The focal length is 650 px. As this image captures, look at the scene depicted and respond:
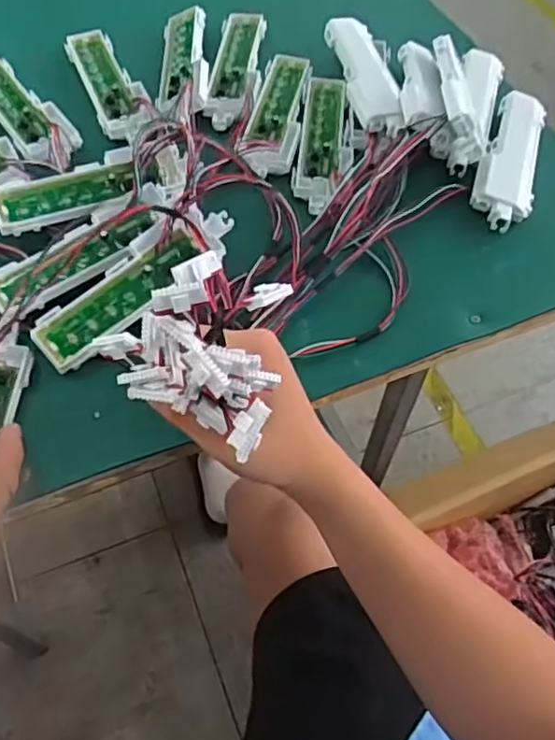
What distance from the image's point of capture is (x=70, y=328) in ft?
1.445

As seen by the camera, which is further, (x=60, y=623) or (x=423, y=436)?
(x=423, y=436)

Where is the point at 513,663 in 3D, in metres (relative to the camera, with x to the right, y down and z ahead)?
(0.134, 0.167, 0.371)

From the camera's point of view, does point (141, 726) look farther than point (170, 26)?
Yes

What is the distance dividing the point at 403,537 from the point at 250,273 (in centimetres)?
21.0

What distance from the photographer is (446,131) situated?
503 mm

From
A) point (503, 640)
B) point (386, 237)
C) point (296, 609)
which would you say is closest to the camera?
point (503, 640)

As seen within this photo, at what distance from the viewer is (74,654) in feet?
3.219

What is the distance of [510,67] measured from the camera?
1.731m

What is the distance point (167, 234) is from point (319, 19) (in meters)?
0.317

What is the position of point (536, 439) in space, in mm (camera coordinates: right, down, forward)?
(405, 109, 1023)

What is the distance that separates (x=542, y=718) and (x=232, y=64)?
560mm

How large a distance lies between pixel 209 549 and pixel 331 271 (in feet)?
2.404

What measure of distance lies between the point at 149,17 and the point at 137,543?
77.1 centimetres

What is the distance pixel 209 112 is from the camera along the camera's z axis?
564 millimetres

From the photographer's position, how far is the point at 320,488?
1.254 feet

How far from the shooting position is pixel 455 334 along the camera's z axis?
0.459 meters

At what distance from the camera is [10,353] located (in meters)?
0.432

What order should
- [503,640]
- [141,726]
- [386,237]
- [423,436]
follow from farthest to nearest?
[423,436]
[141,726]
[386,237]
[503,640]

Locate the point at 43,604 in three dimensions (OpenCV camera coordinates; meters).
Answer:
(-0.357, 0.359, 0.996)

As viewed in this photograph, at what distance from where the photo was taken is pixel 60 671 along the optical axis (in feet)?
3.190

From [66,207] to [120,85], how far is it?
0.157 metres
